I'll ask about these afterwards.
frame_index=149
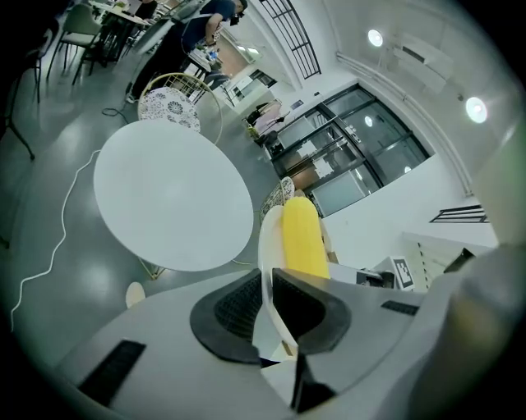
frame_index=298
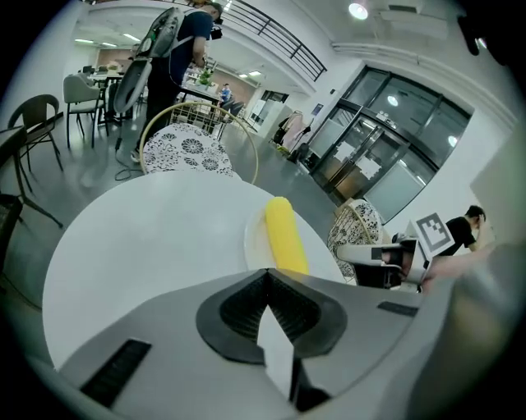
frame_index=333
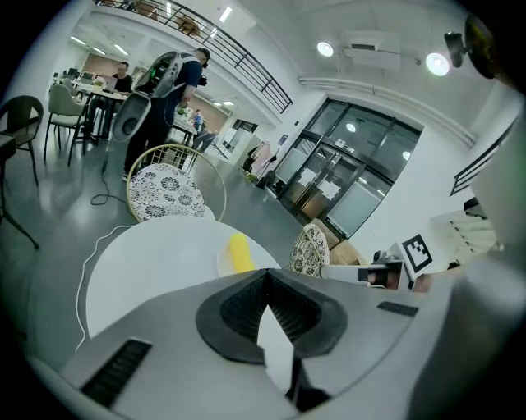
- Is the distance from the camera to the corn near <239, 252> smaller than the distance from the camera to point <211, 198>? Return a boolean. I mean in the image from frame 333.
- True
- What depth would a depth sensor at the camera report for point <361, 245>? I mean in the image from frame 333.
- Roughly 2368 mm.
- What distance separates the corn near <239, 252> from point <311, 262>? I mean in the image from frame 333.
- Roughly 472 mm.
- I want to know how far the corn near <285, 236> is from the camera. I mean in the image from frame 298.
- Roughly 189 mm.
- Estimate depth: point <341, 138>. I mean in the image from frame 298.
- Roughly 3030 mm.
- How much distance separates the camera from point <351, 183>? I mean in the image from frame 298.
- Roughly 2895 mm.
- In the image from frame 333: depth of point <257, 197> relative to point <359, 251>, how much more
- Roughly 1049 mm.
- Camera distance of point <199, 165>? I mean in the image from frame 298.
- Roughly 516 mm.
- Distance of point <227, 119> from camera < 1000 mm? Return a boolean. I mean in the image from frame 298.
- False
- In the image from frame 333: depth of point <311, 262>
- Roughly 613 mm.
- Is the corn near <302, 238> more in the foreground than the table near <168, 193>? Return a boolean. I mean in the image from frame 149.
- True
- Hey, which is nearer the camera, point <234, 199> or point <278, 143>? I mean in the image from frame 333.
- Point <234, 199>.
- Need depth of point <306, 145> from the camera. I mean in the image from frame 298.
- Roughly 3589 mm.
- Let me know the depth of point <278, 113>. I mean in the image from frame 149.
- Roughly 3470 mm.
